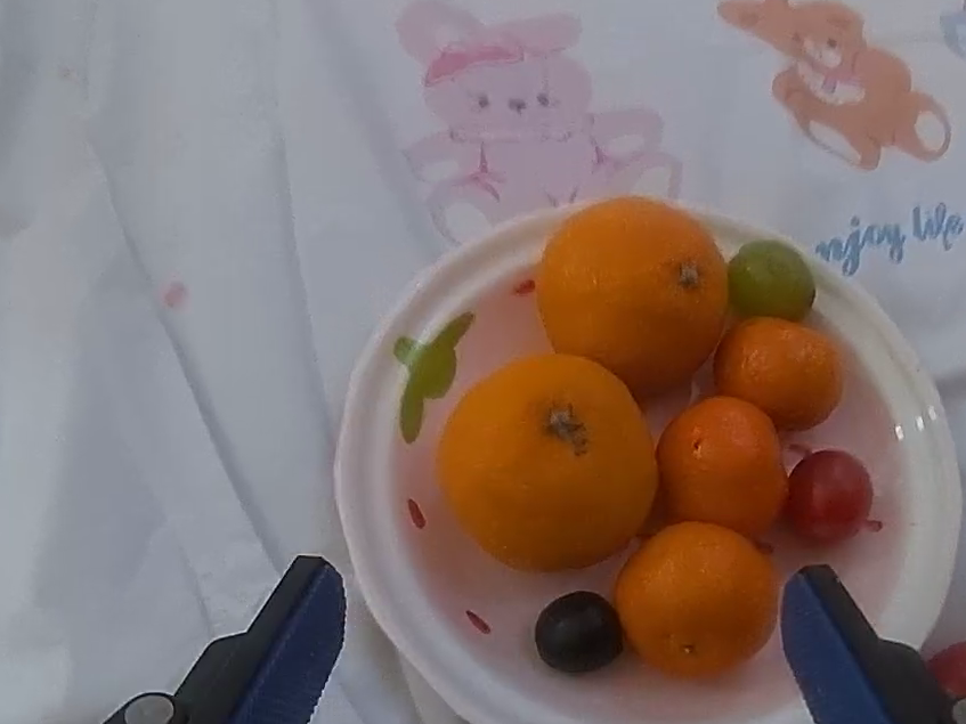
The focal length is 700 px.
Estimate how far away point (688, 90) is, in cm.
30.2
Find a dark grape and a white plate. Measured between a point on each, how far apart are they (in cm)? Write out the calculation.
Dark grape: at (577, 633), depth ~ 18.4 cm
White plate: at (931, 456), depth ~ 21.2 cm
Difference in the image plane ~ 12.8 cm
Depth difference = 21.2 - 18.4 = 2.8 cm
Total distance = sqrt(difference in the image plane**2 + depth difference**2) = sqrt(12.8**2 + 2.8**2) = 13.1 cm
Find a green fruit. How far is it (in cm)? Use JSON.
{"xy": [771, 279], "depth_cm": 22.8}
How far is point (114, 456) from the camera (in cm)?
19.4
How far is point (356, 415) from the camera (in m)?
0.206
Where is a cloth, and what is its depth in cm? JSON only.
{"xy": [102, 228], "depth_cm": 23.5}
